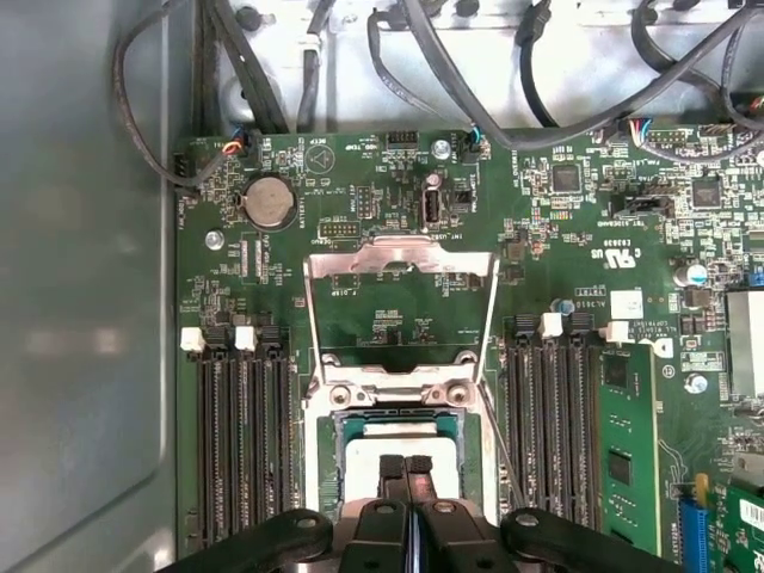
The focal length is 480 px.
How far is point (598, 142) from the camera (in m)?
0.197
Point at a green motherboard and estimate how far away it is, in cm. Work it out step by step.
Position in the image: (618, 247)
Edge pixels: (182, 344), (729, 353)
Span in the image = √((729 − 182)² + (353 − 344)²) = 547 px
True span ≈ 21.7 cm
Distance = focal length × true span / span in the image = 480 × 21.7 / 547 = 19.0 cm
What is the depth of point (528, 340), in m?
0.181
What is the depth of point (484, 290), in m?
0.192
